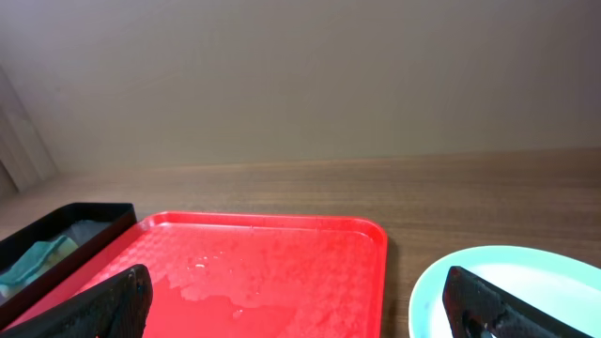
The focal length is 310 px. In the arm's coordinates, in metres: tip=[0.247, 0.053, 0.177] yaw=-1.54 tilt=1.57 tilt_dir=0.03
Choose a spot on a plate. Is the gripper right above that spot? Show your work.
Plate: at (549, 280)
Going straight down, the gripper lands: below the picture
Offset right in the picture ≈ 0.204 m
Offset up in the picture ≈ 0.139 m
Picture right, in the arm's axes = (cos(yaw), sin(yaw)) = (cos(-1.54), sin(-1.54)) = (0.031, -1.000)
Picture up, in the arm's axes = (-sin(yaw), cos(yaw)) = (1.000, 0.031)
Move = offset right × picture right + offset up × picture up = 0.204 × (0.031, -1.000) + 0.139 × (1.000, 0.031) = (0.145, -0.200) m
Goal = tip + move = (0.247, 0.053) + (0.145, -0.200) = (0.392, -0.147) m
Length of the move = √(0.145² + (-0.200)²) = 0.247 m
Lined up (within 0.02 m)? 0.247 ≥ 0.02, so no
